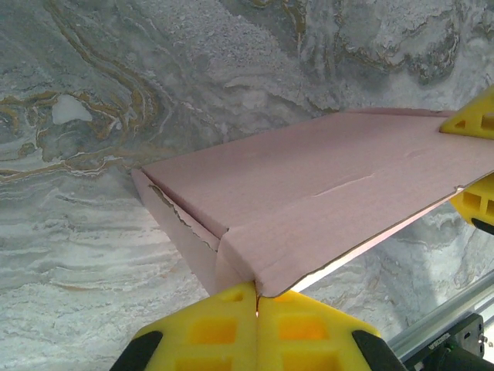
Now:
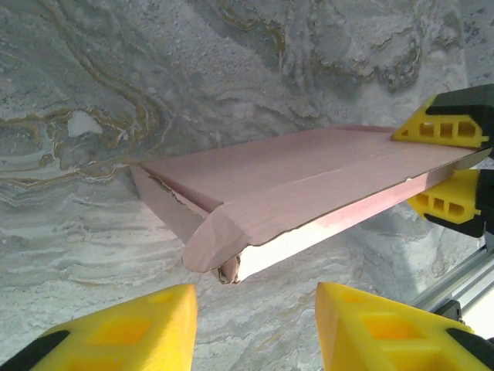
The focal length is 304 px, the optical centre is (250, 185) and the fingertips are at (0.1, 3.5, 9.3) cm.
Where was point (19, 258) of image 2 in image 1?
out of view
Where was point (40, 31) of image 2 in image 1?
[21, 1]
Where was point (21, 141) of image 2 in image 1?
out of view
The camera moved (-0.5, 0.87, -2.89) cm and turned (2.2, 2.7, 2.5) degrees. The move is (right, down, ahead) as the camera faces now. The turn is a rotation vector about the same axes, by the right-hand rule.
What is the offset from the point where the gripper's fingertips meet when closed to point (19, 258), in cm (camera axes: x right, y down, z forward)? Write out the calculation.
Match in image 1: out of view, so can't triangulate
Depth ≈ 19.4 cm
Right of the camera ≈ -15.0 cm
Down from the camera ≈ 4.7 cm
From the fingertips = (right, down, depth) - fingertips = (-15.0, 4.7, 19.4) - (0.1, 3.5, 9.3) = (-15.1, 1.2, 10.1) cm
Between the fingers? no
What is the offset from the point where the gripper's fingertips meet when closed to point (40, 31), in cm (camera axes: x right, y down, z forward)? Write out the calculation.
Match in image 1: (21, 1)
Lens distortion: small
Corrected for the turn = (21, 1) rotated by (-2.2, -2.7, -2.5) degrees = (-5, 21)
Parallax in x = -5 - 40 = -45 px
Pixels from centre = -5 - 250 = -255 px
Depth = (focal length * move right - pixels from centre * move ahead) / parallax = (304 * (-0.5) - (-255) * (-2.89)) / (-45) = (-152 - 736.95) / (-45) = -888.95 / (-45) = 19.8 cm
Right of the camera ≈ -13.9 cm
Down from the camera ≈ -10.2 cm
From the fingertips = (right, down, depth) - fingertips = (-13.9, -10.2, 19.8) - (0.1, 3.5, 9.3) = (-14.0, -13.7, 10.5) cm
Between the fingers? no
